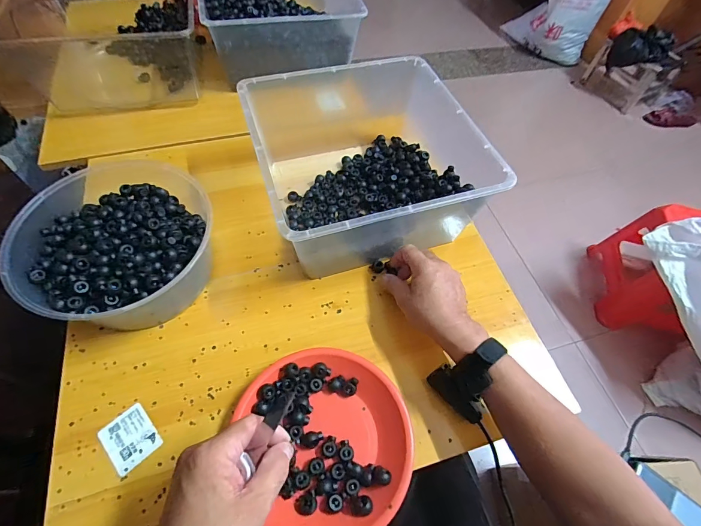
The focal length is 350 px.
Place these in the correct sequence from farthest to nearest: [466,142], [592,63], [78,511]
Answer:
[592,63], [466,142], [78,511]

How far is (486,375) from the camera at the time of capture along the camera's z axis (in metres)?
0.366

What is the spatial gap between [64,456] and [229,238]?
317mm

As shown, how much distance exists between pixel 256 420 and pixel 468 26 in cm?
204.8

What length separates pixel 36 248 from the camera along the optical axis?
1.401 feet

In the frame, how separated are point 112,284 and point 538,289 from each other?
108.1cm

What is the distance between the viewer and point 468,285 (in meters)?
0.530

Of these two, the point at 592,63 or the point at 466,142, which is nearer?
the point at 466,142

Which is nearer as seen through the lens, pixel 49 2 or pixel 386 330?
pixel 386 330

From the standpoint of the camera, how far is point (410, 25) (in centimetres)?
189.8

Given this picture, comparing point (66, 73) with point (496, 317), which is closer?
point (496, 317)

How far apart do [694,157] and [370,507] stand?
173.6 cm

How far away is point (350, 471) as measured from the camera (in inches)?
14.88

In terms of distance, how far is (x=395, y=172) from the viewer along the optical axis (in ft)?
1.900

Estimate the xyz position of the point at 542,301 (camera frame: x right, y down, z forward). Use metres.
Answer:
(0.578, 0.115, 1.066)

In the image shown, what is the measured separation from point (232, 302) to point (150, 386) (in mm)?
137

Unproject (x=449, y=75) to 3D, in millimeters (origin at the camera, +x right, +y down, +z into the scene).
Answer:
(397, -757, 1426)

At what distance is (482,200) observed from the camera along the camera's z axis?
1.158 m

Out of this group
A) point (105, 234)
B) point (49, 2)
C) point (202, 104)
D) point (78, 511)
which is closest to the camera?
point (78, 511)

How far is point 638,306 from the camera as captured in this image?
96.9 centimetres

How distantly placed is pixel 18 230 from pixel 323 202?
381 millimetres

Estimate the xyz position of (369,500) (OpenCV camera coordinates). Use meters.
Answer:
(0.020, 0.244, 0.363)

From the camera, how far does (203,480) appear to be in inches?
10.30
